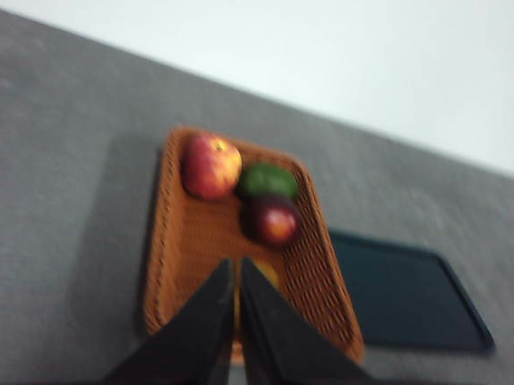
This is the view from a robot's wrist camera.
What distance is the brown wicker basket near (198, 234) from the camera at (centimetres)? Roughly is fine. 45cm
how much left or right till im lined up with the red apple near (211, 159)
Report lengths in centimetres. Roughly is fine. left by 3cm
For alignment with the brown wicker basket, what lateral step should the arm take (centimetres)? Roughly is fine. left by 4cm
Is the gripper going to be short of the red apple near (211, 159) even after moving 23cm in the direction it points? (yes/no) yes
